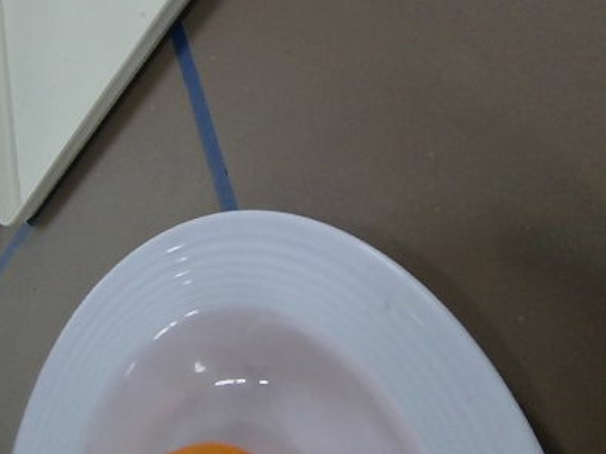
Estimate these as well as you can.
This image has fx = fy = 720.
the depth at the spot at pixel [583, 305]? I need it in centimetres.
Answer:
18.2 centimetres
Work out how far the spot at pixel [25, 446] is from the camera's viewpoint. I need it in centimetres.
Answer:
30.9 centimetres
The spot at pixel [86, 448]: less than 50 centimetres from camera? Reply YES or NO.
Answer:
YES
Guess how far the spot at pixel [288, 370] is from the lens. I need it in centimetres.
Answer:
22.4 centimetres
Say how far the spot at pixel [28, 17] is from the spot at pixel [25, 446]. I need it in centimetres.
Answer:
32.2 centimetres
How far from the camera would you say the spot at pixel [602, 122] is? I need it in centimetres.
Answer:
18.3 centimetres
